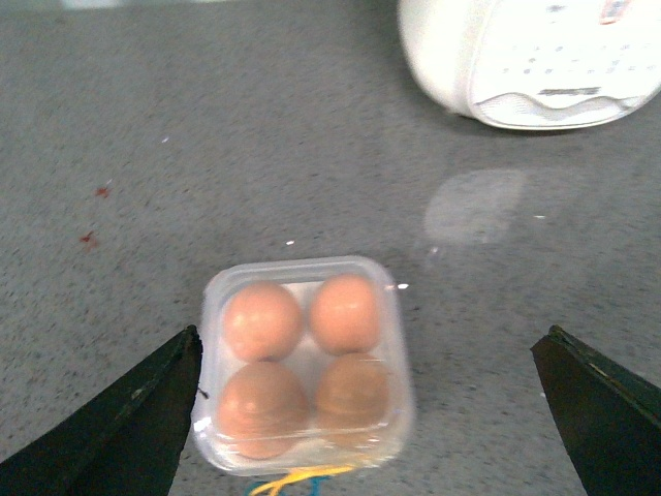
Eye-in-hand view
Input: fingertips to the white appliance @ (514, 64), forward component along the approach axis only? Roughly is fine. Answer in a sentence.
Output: That'd be 238 mm.
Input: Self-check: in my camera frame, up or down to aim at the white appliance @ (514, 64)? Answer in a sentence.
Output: It has to go up to point at the white appliance @ (514, 64).
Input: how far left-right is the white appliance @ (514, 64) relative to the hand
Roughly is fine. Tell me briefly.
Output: 121 mm to the right.
